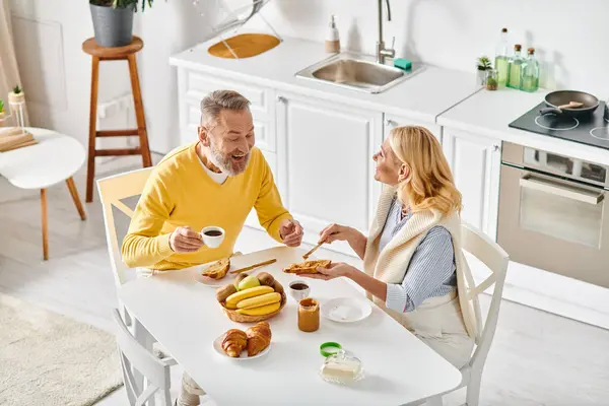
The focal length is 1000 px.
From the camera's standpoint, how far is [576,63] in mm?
4328

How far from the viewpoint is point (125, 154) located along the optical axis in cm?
538

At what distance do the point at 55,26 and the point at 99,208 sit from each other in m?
1.17

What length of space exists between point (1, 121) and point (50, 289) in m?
1.09

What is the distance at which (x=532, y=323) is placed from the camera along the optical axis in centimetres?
417

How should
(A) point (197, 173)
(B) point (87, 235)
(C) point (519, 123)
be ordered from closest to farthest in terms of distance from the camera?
(A) point (197, 173)
(C) point (519, 123)
(B) point (87, 235)

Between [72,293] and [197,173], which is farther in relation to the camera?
[72,293]

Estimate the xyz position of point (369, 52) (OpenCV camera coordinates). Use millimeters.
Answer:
(320, -737, 4910)

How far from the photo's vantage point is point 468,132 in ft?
13.6

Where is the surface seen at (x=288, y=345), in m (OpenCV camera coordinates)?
(-0.04, 0.39, 2.73)

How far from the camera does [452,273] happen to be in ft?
9.84

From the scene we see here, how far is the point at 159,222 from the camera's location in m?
3.21

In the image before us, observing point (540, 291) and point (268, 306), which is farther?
point (540, 291)

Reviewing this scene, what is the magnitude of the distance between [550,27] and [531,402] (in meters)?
1.64

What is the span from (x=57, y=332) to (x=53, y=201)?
4.47ft

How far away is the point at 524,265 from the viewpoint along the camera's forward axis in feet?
13.8

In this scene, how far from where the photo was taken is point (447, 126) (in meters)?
4.17

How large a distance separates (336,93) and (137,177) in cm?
120

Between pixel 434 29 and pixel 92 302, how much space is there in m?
1.99

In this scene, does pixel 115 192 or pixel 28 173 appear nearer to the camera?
pixel 115 192

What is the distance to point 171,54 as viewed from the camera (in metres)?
5.51

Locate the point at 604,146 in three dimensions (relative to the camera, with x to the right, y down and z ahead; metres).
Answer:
(1.15, -0.22, 3.84)

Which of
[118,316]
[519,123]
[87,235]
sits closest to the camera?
[118,316]
